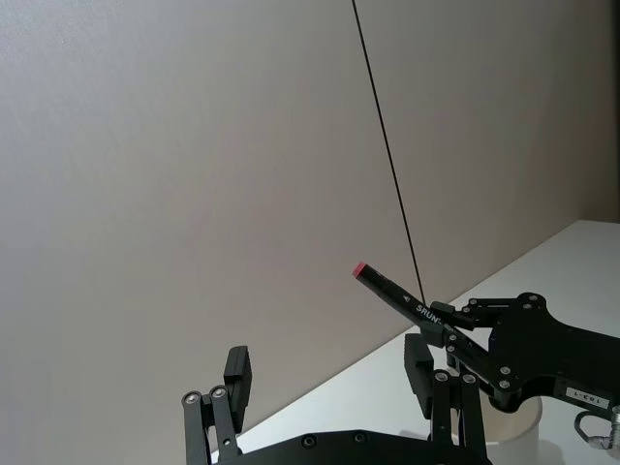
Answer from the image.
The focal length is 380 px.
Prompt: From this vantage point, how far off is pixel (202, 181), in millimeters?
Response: about 434 millimeters

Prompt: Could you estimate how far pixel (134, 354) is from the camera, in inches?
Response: about 16.6 inches

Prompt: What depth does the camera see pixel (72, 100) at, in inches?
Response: about 14.5 inches

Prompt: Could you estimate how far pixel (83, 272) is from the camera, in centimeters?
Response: about 39.0 centimeters

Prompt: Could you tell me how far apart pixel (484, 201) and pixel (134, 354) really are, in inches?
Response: about 22.4 inches

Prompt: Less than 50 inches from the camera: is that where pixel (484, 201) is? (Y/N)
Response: Y

